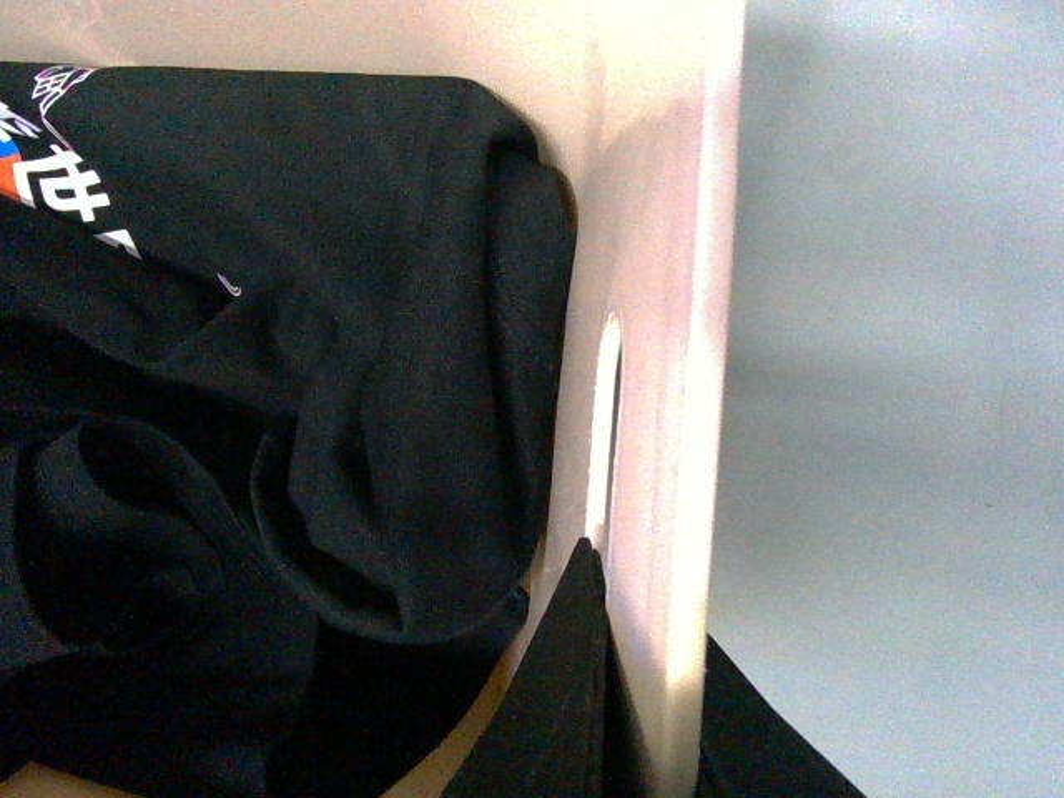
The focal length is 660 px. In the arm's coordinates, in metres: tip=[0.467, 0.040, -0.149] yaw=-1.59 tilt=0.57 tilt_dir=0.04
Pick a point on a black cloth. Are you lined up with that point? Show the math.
Black cloth: at (278, 399)
Where the gripper would land: (562, 481)
Offset right in the picture ≈ -0.097 m
Offset up in the picture ≈ 0.028 m
Picture right, in the arm's axes = (cos(yaw), sin(yaw)) = (cos(-1.59), sin(-1.59)) = (-0.019, -1.000)
Picture up, in the arm's axes = (-sin(yaw), cos(yaw)) = (1.000, -0.019)
Move = offset right × picture right + offset up × picture up = -0.097 × (-0.019, -1.000) + 0.028 × (1.000, -0.019) = (0.030, 0.096) m
Target = tip + move = (0.467, 0.040) + (0.030, 0.096) = (0.497, 0.136) m
Length of the move = √(0.030² + 0.096²) = 0.101 m
Lined up (within 0.02 m)? 0.101 ≥ 0.02, so no
